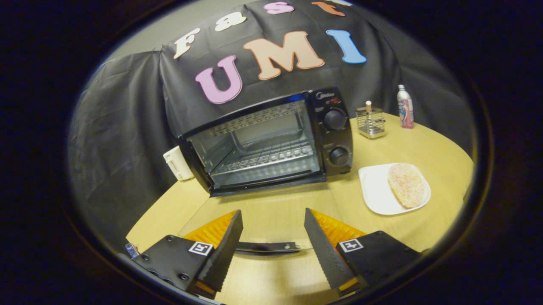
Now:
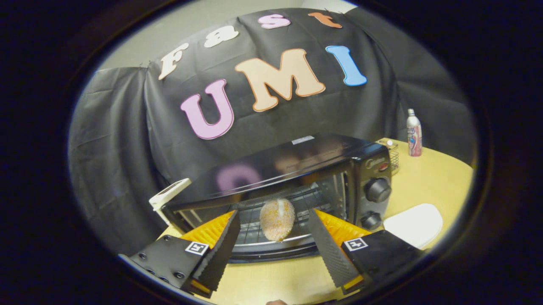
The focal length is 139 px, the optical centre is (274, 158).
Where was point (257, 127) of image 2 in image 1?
[263, 93]
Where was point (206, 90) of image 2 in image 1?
[218, 64]
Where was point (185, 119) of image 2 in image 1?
[199, 88]
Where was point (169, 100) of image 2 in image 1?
[184, 74]
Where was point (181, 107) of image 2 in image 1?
[196, 79]
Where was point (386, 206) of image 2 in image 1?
[349, 141]
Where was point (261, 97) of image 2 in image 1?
[265, 68]
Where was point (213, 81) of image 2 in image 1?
[225, 57]
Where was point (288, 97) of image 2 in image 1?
[290, 69]
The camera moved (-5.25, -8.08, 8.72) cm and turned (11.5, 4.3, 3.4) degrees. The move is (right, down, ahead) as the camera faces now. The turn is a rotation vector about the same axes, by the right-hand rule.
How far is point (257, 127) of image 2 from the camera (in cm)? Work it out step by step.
In image 1: (263, 93)
Lens distortion: too large to triangulate
Depth ~ 60.6 cm
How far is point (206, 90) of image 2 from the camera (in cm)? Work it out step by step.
In image 1: (218, 64)
Lens distortion: too large to triangulate
Depth ~ 55.4 cm
